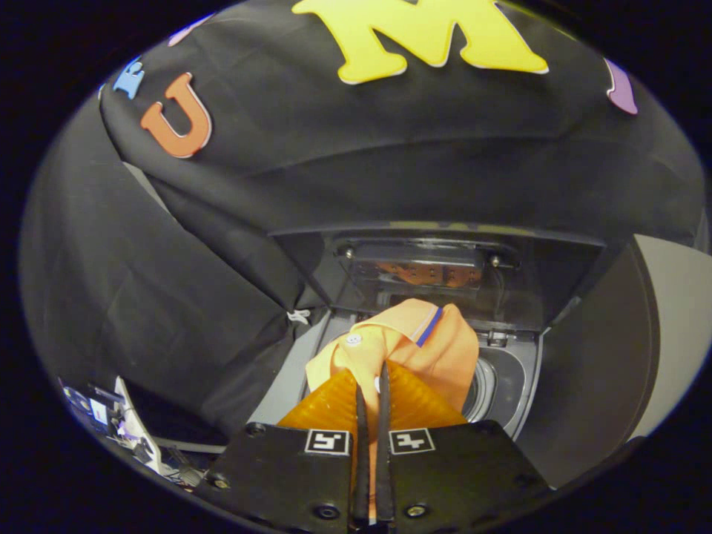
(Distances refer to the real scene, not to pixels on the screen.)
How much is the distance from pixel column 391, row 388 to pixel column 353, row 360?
About 1.2 inches.

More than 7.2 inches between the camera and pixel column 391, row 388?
no

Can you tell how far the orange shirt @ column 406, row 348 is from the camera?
The camera is 5.3 inches from the orange shirt @ column 406, row 348.

